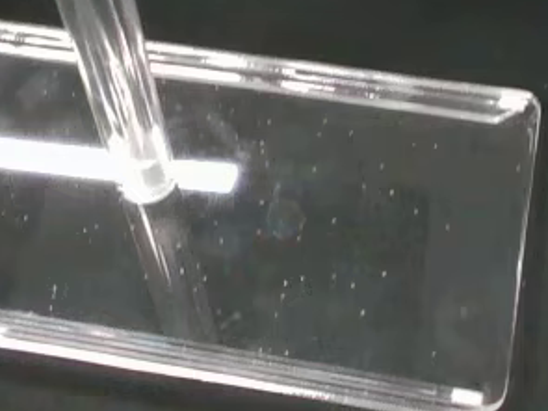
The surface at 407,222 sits 29.0 centimeters from the camera.
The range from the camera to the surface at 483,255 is 28.3 centimeters.
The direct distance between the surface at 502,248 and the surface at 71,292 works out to 10.8 centimeters.
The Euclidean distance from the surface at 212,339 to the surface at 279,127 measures 6.6 centimeters.
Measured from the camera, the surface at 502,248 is 28.4 centimeters away.
